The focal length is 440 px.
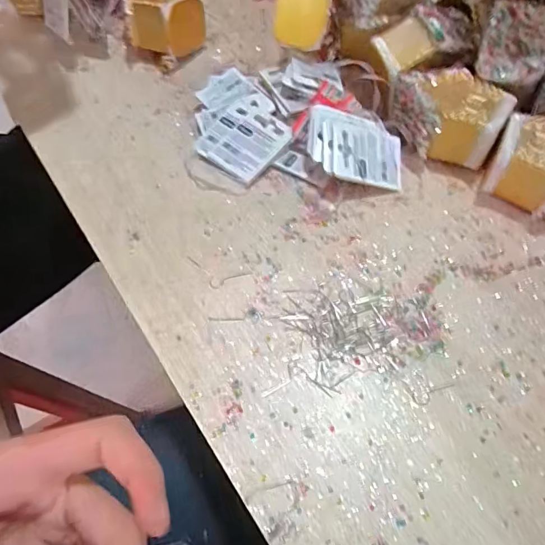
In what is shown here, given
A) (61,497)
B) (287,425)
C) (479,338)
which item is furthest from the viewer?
(479,338)

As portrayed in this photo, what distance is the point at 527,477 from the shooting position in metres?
0.231

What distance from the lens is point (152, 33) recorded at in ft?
1.363

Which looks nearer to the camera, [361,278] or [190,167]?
[361,278]

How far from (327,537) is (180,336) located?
13.7cm

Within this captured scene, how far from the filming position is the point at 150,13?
1.299 ft

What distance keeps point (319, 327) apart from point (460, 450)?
10.3cm

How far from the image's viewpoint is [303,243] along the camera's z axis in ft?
1.024

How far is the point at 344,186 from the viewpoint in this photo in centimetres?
33.5

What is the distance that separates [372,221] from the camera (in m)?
0.322

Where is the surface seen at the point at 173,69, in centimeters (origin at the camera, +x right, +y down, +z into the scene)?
(-9.4, -19.2, 41.5)

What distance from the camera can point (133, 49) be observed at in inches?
16.68

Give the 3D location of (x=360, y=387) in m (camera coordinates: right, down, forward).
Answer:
(0.052, 0.067, 0.257)

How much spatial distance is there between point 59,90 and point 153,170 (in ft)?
0.489

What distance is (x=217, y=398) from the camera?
256 mm

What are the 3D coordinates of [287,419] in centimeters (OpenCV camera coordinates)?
(0.9, 8.3, 24.9)

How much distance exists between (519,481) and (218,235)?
233mm

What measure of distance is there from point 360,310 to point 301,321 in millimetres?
39

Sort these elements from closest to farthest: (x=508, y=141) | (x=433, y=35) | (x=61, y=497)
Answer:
(x=61, y=497) → (x=508, y=141) → (x=433, y=35)

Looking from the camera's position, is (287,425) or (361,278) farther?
(361,278)

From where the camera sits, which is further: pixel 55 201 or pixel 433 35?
pixel 55 201

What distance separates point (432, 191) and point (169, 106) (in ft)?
0.778

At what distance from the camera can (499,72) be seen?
1.062ft
